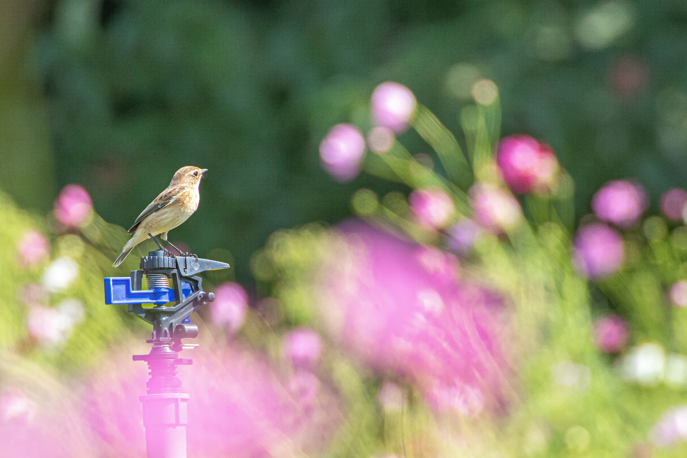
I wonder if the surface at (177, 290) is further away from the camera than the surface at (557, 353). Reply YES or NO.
NO

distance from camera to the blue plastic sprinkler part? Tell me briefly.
Close to 110.0 cm.

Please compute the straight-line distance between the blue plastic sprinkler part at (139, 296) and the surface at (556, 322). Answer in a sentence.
My estimate is 77.4 cm.

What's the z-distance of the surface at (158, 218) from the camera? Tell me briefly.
About 113.0 cm.

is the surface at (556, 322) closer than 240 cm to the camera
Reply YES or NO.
YES

